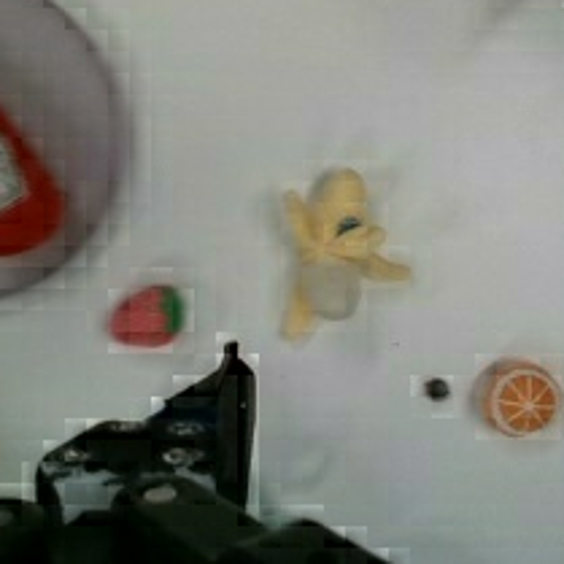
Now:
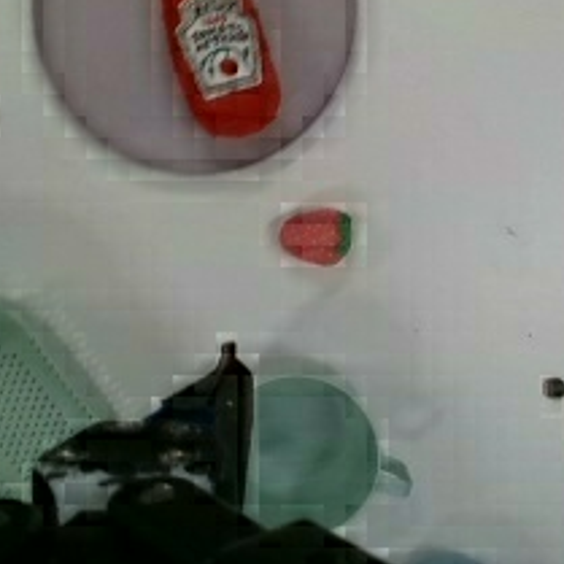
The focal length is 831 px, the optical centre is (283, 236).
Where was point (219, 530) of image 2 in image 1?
on the gripper
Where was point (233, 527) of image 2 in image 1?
on the gripper
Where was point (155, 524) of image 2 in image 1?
on the gripper
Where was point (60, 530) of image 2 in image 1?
on the gripper
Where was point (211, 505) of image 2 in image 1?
on the gripper
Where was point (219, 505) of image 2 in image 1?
on the gripper
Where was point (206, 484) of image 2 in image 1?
on the gripper
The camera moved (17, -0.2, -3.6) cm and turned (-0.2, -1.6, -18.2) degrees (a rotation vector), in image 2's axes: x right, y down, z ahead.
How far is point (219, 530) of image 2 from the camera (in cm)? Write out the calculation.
Match in image 1: it moves with the camera, so can't triangulate
Estimated depth ≈ 9.6 cm
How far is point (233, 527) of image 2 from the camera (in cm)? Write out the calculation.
Match in image 1: it moves with the camera, so can't triangulate
Estimated depth ≈ 9.6 cm
